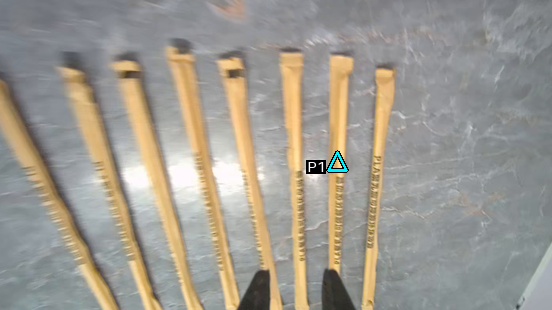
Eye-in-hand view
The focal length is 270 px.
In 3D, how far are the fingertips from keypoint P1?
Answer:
11.7 cm
